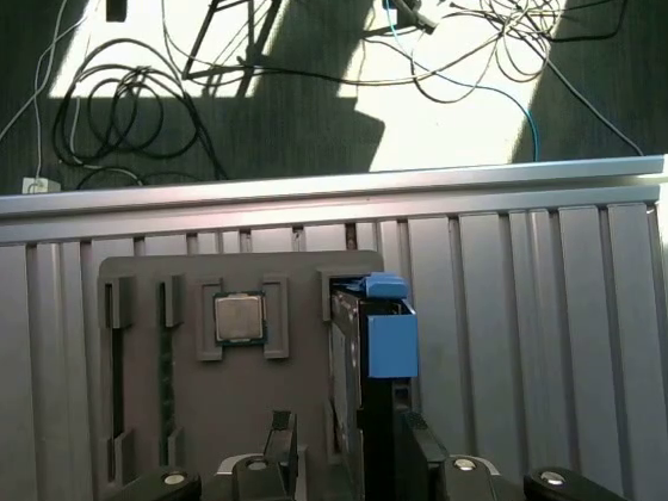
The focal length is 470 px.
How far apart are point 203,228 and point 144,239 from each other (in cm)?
4.4

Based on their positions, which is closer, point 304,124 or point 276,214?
point 276,214

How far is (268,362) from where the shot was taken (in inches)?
13.44

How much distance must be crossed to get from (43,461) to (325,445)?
0.678ft

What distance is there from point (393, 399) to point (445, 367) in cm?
17.2

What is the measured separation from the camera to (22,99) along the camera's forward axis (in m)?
1.179

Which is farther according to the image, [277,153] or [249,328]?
[277,153]

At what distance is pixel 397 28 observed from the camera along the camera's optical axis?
4.047ft

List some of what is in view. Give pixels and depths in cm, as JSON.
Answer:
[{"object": "disk", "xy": [362, 350], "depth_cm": 20.2}, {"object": "grey holder tray", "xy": [143, 350], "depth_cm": 33.7}, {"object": "processor chip", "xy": [239, 317], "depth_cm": 33.2}, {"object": "memory stick", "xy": [166, 375], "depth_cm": 32.4}]

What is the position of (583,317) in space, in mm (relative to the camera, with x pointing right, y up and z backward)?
(193, -52, -368)

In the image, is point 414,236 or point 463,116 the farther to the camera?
point 463,116

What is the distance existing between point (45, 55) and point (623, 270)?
136.8 centimetres

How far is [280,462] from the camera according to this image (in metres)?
0.108

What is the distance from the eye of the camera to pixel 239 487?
9.5 centimetres

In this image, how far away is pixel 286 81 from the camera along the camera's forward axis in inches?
47.67

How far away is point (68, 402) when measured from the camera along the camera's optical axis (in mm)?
341

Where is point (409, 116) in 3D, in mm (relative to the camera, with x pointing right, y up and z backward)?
(196, 349, -1228)

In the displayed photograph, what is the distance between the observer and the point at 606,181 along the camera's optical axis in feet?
1.225
